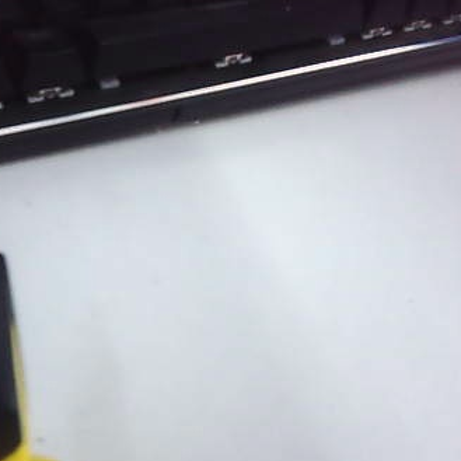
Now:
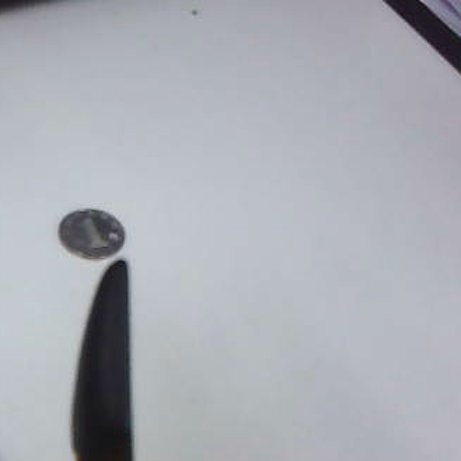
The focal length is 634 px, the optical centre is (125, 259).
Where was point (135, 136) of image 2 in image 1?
out of view
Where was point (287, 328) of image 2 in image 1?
out of view
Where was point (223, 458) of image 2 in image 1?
out of view
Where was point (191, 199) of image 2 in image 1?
out of view
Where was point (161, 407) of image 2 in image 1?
out of view
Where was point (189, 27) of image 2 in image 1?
out of view
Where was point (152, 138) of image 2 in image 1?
out of view
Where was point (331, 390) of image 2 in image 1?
out of view
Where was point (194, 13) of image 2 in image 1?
out of view
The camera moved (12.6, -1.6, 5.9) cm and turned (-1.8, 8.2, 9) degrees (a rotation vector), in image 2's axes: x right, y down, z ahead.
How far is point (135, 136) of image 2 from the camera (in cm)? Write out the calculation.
Match in image 1: out of view, so can't triangulate
Depth ≈ 20.8 cm
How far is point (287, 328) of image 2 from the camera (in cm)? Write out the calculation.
Match in image 1: out of view, so can't triangulate
Depth ≈ 16.8 cm
